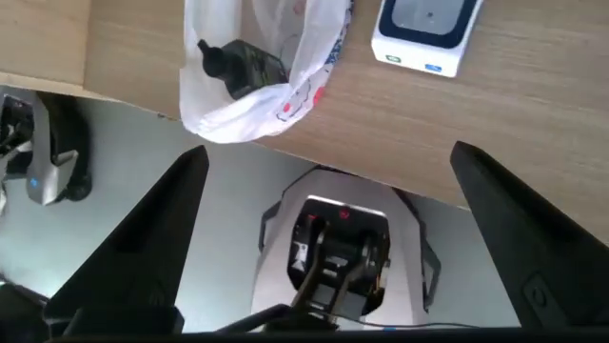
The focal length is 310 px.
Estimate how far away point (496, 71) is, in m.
0.335
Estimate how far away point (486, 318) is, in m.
1.042
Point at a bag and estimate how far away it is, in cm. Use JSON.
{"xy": [228, 117], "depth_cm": 35.3}
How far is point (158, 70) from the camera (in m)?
0.522
